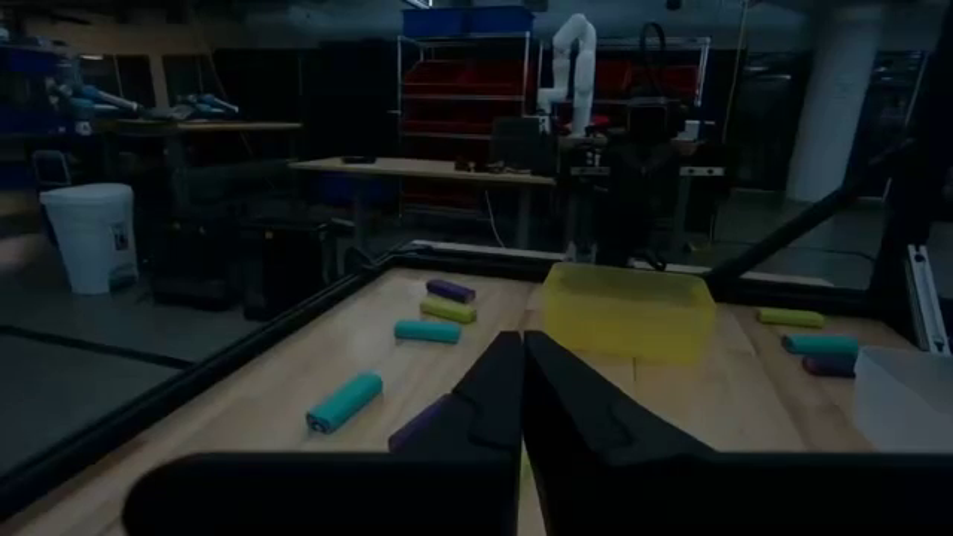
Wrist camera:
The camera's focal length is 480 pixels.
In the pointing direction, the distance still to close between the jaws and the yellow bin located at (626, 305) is 38.4cm.
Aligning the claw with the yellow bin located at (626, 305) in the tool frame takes 14.7cm to the right and 15.7cm down.
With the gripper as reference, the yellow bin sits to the right.
